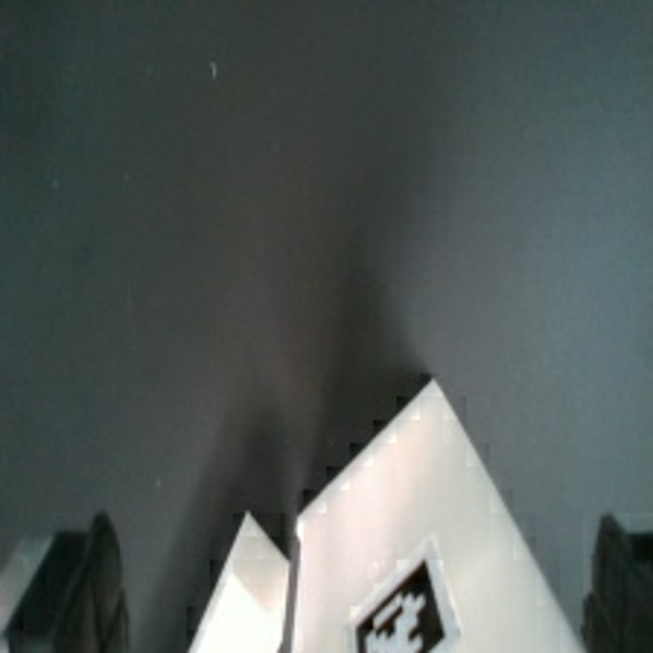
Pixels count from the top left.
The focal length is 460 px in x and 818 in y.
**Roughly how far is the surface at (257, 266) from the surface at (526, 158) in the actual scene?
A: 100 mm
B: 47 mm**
A

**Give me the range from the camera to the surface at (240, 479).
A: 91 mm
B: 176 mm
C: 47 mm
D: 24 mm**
B

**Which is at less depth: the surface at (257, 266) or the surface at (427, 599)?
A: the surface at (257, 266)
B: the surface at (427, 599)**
B

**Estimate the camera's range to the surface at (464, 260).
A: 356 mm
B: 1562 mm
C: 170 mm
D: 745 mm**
C

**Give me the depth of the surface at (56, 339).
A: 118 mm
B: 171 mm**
B

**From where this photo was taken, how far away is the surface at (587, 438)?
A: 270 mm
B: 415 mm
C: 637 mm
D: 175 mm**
D

